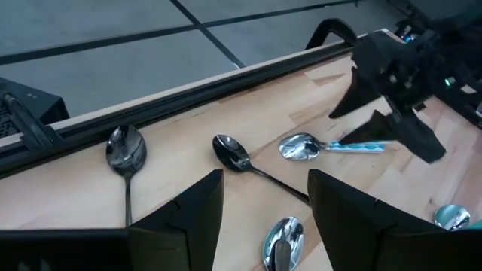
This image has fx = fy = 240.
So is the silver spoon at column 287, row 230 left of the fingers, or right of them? Right
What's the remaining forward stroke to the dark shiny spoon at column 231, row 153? About 16.2 cm
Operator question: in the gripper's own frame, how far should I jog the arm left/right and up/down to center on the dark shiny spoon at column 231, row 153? 2.5 cm left, 5.8 cm down
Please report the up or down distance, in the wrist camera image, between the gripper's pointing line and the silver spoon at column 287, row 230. 11.6 cm down
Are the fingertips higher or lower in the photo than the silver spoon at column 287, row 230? Higher
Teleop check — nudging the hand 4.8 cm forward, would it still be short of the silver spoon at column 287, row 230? Yes
